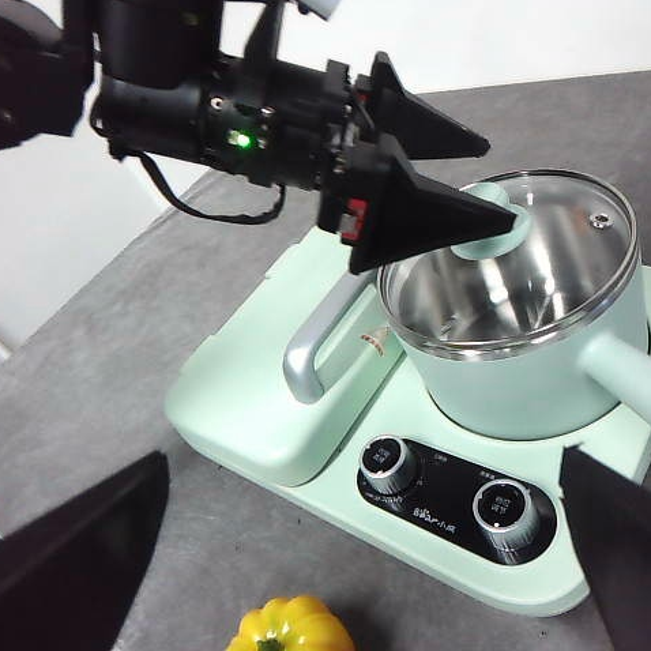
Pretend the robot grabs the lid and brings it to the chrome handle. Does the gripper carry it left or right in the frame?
left
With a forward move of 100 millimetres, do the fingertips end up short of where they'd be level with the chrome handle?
Yep.
